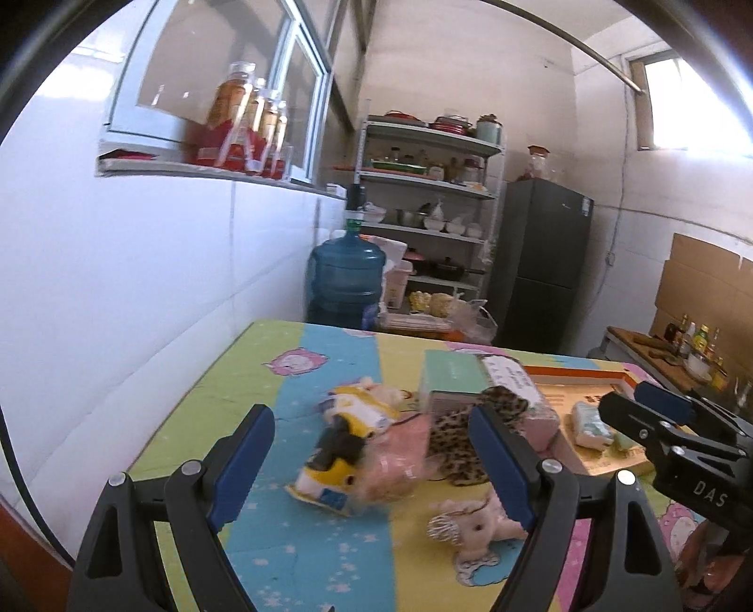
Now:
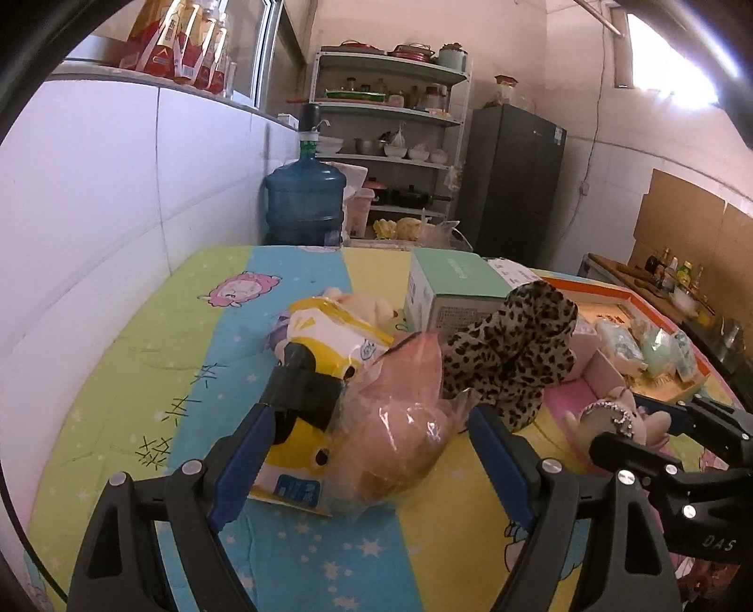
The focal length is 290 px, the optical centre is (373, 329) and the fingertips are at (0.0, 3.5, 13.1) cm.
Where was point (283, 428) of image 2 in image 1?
[328, 462]
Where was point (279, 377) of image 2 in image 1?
[328, 434]
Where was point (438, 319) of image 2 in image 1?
[432, 406]
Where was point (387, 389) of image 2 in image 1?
[391, 446]
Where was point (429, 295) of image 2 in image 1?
[429, 389]
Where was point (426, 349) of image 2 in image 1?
[420, 425]
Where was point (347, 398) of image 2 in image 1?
[367, 449]
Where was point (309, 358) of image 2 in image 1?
[347, 425]
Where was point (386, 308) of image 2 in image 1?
[398, 396]
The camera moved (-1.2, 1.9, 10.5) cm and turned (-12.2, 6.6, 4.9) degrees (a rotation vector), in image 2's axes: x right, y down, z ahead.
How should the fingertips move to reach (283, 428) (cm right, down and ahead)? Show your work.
Match in image 1: (328, 462)
Lens distortion: too large to triangulate
Estimated depth ≈ 11.5 cm
Right of the camera ≈ -3.9 cm
Down from the camera ≈ 4.3 cm
From the fingertips = (right, down, depth) - fingertips = (-3.9, 4.3, 11.5) - (0.0, 3.5, 13.1) = (-3.9, 0.8, -1.6) cm
Is that point where the fingertips would close? maybe
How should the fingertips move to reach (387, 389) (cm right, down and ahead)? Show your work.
Match in image 1: (391, 446)
Lens distortion: too large to triangulate
Estimated depth ≈ 12.8 cm
Right of the camera = (x - centre x) × depth / focal length = (387 - 373) × 12.8 / 290 = 0.6 cm
Down from the camera = (y - centre y) × depth / focal length = (389 - 329) × 12.8 / 290 = 2.6 cm
From the fingertips = (right, down, depth) - fingertips = (0.6, 2.6, 12.8) - (0.0, 3.5, 13.1) = (0.6, -0.9, -0.3) cm
Is that point where the fingertips would close? yes
